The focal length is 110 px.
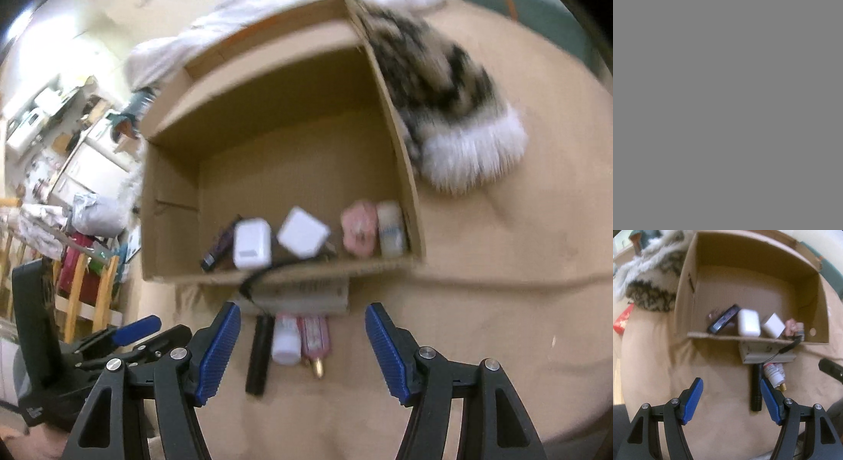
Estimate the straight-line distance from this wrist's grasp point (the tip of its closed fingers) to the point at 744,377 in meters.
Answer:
0.067

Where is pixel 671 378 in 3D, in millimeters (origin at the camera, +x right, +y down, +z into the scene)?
(-98, 56, 165)

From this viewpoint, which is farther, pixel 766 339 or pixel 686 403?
pixel 766 339

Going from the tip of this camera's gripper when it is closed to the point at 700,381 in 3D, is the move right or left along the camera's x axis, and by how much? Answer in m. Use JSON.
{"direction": "left", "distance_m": 0.032}

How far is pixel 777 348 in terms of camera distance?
19.8 cm

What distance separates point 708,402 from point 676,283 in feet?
0.747

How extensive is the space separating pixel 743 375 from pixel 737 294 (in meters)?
0.168

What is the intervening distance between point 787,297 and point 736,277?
144mm

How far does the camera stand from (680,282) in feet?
0.344

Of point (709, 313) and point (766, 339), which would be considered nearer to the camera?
point (766, 339)

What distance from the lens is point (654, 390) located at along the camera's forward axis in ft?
0.493

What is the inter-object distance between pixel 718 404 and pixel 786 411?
0.132 metres

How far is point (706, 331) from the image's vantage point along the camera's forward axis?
0.671ft

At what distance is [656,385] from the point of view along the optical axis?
6.08 inches

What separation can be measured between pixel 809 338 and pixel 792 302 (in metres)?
0.105

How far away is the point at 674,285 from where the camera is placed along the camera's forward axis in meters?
0.172

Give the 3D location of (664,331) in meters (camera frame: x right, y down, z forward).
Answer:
(-0.126, -0.028, 0.191)

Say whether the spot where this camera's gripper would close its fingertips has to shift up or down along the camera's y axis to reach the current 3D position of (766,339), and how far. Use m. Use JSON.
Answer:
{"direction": "up", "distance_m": 0.048}

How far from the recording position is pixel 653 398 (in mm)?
144

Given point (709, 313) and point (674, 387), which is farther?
point (709, 313)

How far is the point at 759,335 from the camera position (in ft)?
0.644

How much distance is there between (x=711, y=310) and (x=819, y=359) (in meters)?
0.322

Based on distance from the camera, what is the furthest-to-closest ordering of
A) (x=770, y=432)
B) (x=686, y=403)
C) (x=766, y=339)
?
1. (x=770, y=432)
2. (x=766, y=339)
3. (x=686, y=403)

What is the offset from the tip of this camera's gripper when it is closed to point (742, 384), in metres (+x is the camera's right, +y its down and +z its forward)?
(0.020, 0.029, 0.054)

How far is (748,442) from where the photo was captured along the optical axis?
5.62 inches

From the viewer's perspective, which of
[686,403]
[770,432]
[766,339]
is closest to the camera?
[686,403]

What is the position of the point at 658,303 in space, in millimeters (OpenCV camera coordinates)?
(-158, -94, 197)
